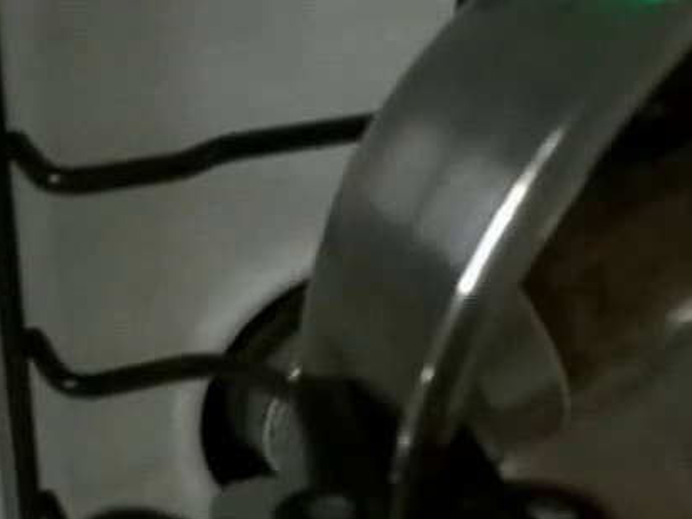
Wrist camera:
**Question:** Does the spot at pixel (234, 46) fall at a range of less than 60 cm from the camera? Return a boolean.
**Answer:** true

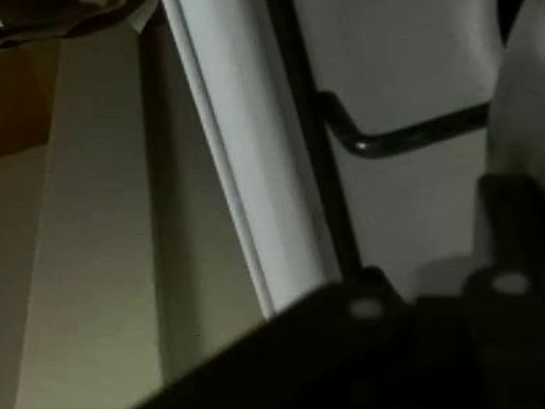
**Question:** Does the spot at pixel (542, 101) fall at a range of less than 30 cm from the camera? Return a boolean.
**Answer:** true

